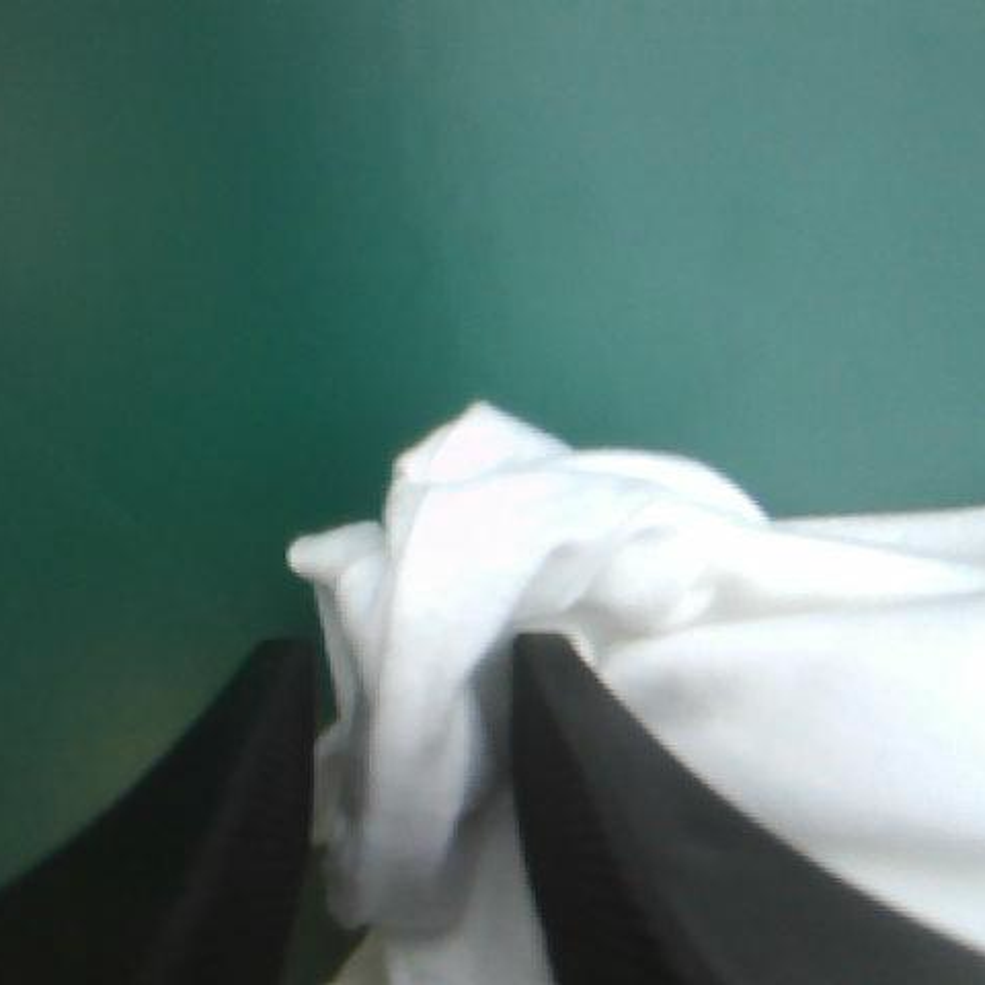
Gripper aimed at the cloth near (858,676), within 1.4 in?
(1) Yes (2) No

2

